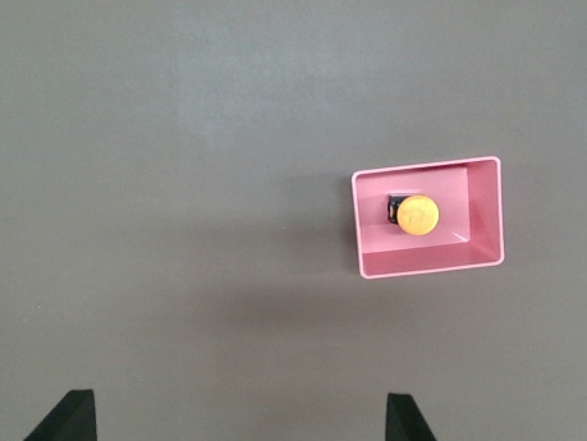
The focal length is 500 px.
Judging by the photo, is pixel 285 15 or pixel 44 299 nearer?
pixel 285 15

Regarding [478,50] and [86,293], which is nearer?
[478,50]

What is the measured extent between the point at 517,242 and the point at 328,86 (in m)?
0.277

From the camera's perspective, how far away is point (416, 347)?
0.585 meters

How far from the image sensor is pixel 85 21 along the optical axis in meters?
0.522

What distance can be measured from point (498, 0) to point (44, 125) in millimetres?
507

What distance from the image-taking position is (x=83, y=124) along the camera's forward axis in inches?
21.22

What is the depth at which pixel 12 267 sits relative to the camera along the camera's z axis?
1.850ft

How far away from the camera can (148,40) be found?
0.526 meters

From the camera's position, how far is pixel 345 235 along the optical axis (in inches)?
22.17

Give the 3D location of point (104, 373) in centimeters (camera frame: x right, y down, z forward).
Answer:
(-22.9, 18.5, 58.6)

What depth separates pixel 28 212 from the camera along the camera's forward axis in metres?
0.554

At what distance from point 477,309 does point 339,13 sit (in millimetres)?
367

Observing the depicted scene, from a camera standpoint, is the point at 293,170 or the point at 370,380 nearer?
the point at 293,170

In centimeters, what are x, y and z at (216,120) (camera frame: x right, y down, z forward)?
(-8.4, -10.9, 54.1)

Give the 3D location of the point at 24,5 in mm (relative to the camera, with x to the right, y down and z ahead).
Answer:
(-288, -230, 519)

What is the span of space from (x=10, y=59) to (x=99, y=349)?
34.3 centimetres

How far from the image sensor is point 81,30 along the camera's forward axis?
0.524 metres

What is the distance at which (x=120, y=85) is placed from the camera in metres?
0.533

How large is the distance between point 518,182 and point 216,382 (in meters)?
0.418

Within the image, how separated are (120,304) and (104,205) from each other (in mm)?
119
